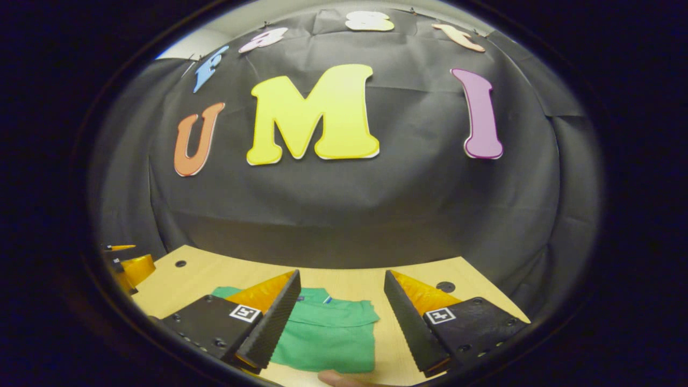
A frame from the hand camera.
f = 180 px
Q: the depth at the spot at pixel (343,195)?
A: 0.395 m
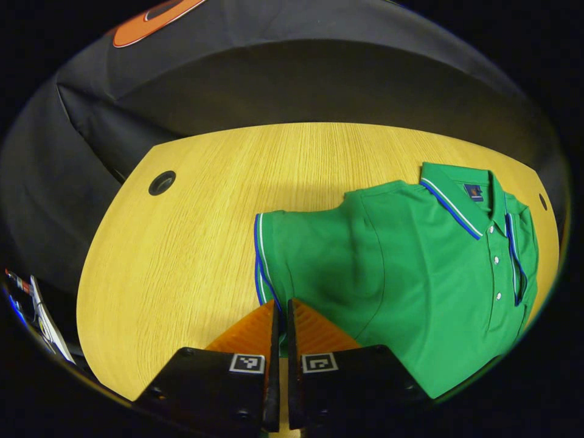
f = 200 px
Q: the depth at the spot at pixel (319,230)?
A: 0.171 m
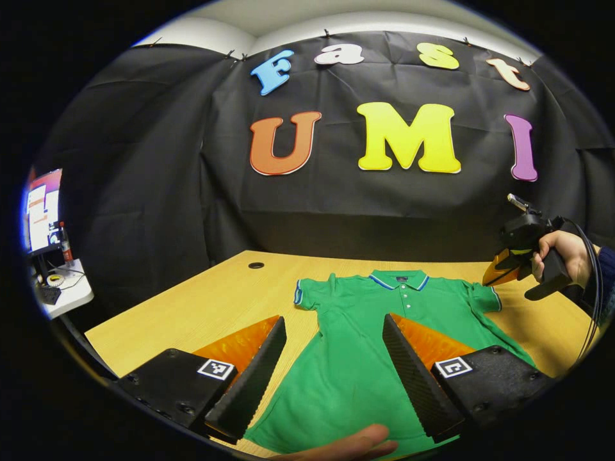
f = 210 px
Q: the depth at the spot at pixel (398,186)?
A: 0.570 m
